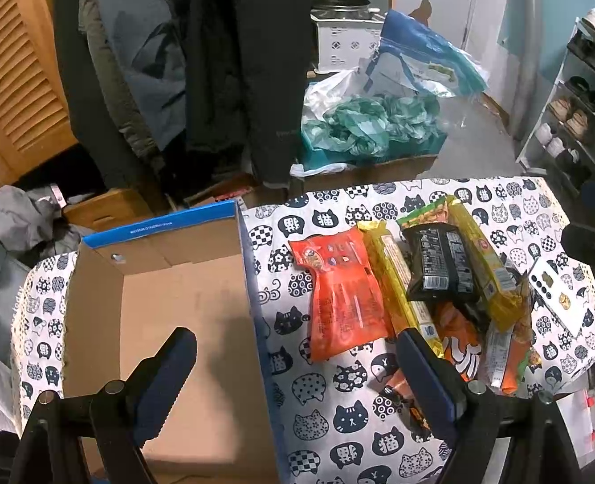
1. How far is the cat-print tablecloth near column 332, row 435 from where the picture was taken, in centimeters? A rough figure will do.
24 cm, roughly.
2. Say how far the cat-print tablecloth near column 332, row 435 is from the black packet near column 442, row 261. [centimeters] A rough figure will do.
About 23 cm.
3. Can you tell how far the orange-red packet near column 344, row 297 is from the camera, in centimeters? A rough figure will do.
The camera is 29 cm from the orange-red packet near column 344, row 297.
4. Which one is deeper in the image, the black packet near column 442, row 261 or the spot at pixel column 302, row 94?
The spot at pixel column 302, row 94 sits farther back.
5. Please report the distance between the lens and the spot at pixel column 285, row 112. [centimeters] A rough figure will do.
Somewhere near 43 cm.
